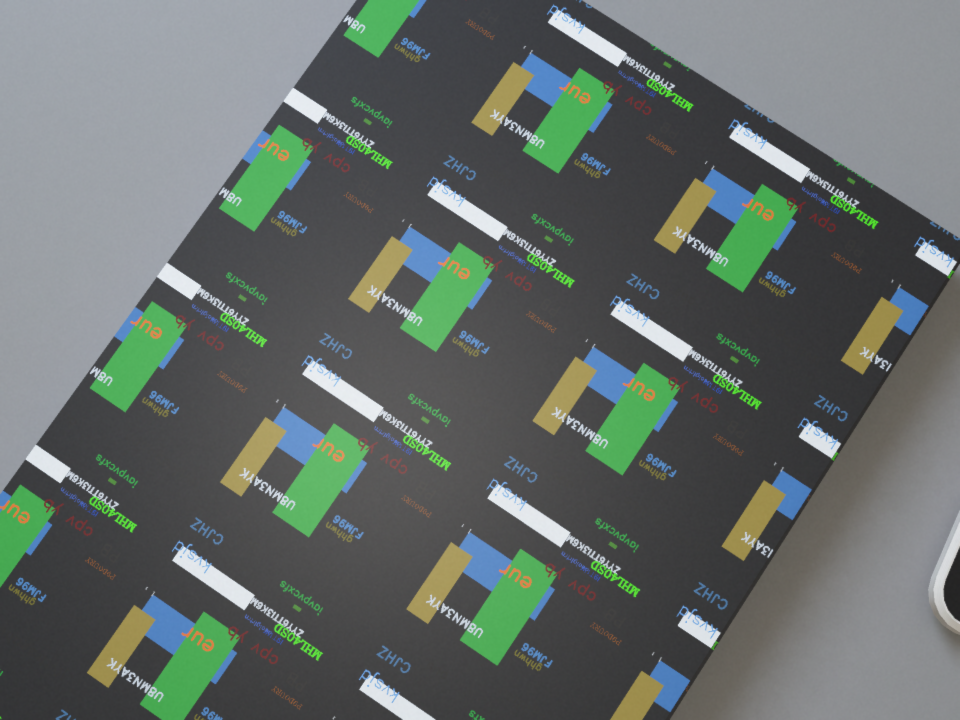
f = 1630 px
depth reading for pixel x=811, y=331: 409 millimeters
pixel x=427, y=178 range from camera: 416 millimeters
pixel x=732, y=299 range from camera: 411 millimeters
